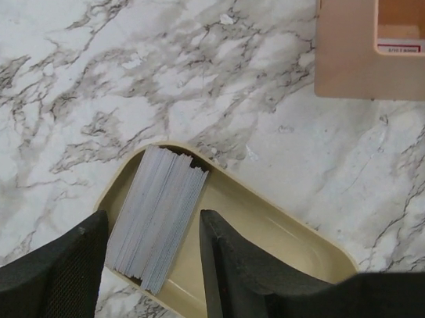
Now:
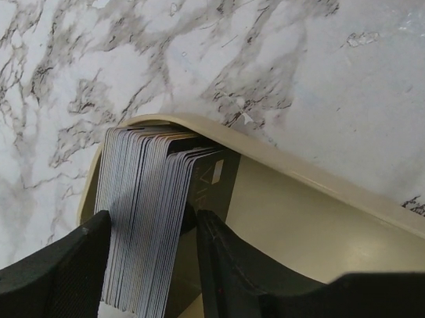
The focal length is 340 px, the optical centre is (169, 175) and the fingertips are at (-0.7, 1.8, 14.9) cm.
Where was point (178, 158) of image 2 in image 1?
[195, 170]
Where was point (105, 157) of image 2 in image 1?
[143, 162]
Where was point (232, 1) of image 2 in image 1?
[218, 90]
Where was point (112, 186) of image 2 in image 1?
[143, 185]
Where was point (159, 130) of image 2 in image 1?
[176, 153]
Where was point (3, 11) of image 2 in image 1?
[43, 46]
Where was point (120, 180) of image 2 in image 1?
[151, 182]
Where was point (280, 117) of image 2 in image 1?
[237, 165]
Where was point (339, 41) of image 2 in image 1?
[274, 127]
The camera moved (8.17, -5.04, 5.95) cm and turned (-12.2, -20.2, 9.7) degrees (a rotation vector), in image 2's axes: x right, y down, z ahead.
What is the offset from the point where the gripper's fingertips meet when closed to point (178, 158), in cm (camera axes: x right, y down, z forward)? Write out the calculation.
Same point in image 1: (195, 170)
Lens distortion: small
Without the rotation = (195, 170) rotated by (12.2, 20.2, -9.7) degrees = (319, 76)
Shift in x = 319 - 178 = 141 px
Pixels from centre = 319 - 169 = 150 px
Depth = (focal length * move right - pixels from centre * move ahead) / shift = (340 * 8.17 - 150 * 5.95) / 141 = (2777.8 - 892.5) / 141 = 1885.3 / 141 = 13.4 cm
Right of the camera = (x - centre x) * depth / focal length = (178 - 169) * 13.4 / 340 = 0.4 cm
Down from the camera = (y - centre y) * depth / focal length = (158 - 175) * 13.4 / 340 = -0.7 cm
Offset = (right, down, depth) - fingertips = (0.4, -0.7, 13.4) - (-0.7, 1.8, 14.9) = (1.1, -2.5, -1.5) cm
Would closing now pinch that exact spot? no
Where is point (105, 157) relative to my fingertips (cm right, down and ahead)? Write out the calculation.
Same point in image 1: (143, 162)
Lens distortion: small
Without the rotation = (143, 162) rotated by (12.2, 20.2, -9.7) degrees = (258, 80)
Shift in x = 258 - 105 = 153 px
Pixels from centre = 258 - 169 = 89 px
Depth = (focal length * move right - pixels from centre * move ahead) / shift = (340 * 8.17 - 89 * 5.95) / 153 = (2777.8 - 529.55) / 153 = 2248.25 / 153 = 14.7 cm
Right of the camera = (x - centre x) * depth / focal length = (105 - 169) * 14.7 / 340 = -2.8 cm
Down from the camera = (y - centre y) * depth / focal length = (157 - 175) * 14.7 / 340 = -0.8 cm
Offset = (right, down, depth) - fingertips = (-2.8, -0.8, 14.7) - (-0.7, 1.8, 14.9) = (-2.1, -2.6, -0.2) cm
Would closing now pinch that exact spot? no
